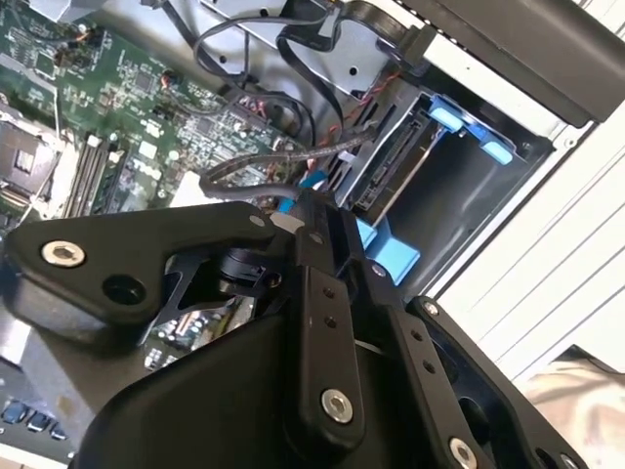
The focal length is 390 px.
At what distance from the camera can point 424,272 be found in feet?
0.78

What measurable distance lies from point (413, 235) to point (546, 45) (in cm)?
14.2

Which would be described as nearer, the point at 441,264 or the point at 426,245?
the point at 441,264

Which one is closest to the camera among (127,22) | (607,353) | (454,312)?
(127,22)

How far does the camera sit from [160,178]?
0.35m

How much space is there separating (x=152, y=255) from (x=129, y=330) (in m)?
0.02

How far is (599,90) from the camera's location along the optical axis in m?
0.17

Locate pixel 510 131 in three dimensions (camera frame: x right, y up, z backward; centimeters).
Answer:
(9.8, 5.0, -18.9)

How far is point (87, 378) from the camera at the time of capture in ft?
0.20

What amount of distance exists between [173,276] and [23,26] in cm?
33.4

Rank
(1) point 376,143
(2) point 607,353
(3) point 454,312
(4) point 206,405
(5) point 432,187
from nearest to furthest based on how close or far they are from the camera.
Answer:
(4) point 206,405, (1) point 376,143, (5) point 432,187, (3) point 454,312, (2) point 607,353

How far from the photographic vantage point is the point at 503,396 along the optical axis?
0.09 m

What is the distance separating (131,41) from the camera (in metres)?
0.31

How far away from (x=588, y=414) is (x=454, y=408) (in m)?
0.73

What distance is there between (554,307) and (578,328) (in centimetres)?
4.9

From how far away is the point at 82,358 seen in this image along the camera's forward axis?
2.52 inches

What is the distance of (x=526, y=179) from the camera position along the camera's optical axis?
0.19 m

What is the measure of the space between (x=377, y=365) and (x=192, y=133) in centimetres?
29.6

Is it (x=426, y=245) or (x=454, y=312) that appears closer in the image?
(x=426, y=245)

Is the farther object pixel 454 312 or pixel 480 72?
pixel 454 312

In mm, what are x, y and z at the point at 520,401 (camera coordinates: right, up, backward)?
(50, -40, -92)

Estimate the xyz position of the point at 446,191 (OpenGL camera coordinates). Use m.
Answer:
(0.093, 0.028, -0.264)

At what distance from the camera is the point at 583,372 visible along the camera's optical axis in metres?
0.64
